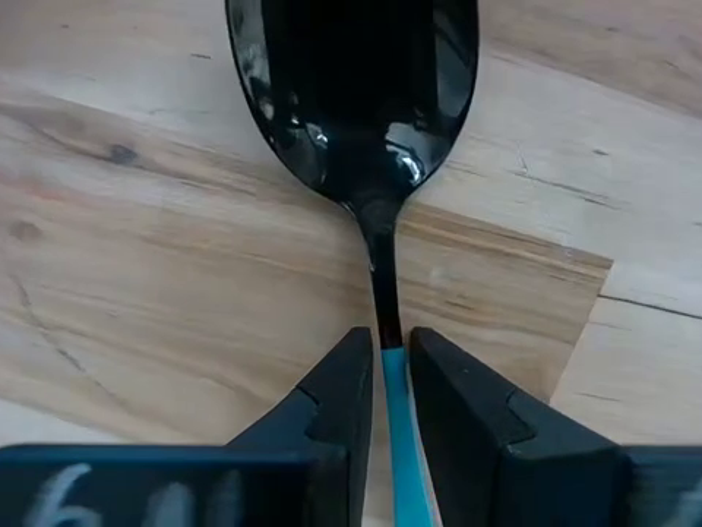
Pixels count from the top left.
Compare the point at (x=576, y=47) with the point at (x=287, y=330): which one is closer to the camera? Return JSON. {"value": "point at (x=576, y=47)"}
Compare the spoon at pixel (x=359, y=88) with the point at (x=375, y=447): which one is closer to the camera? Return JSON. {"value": "spoon at pixel (x=359, y=88)"}
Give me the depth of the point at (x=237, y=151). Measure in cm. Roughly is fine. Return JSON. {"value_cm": 10}
